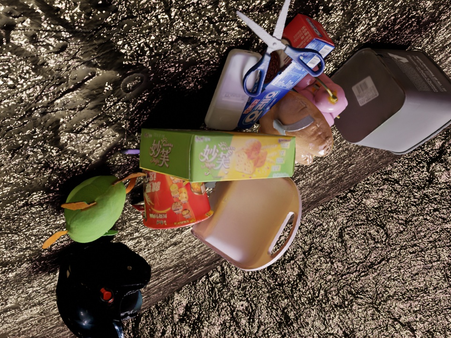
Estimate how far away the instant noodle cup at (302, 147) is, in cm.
91.8
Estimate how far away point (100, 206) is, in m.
0.746
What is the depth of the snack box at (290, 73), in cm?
69.4
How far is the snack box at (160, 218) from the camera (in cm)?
97.4
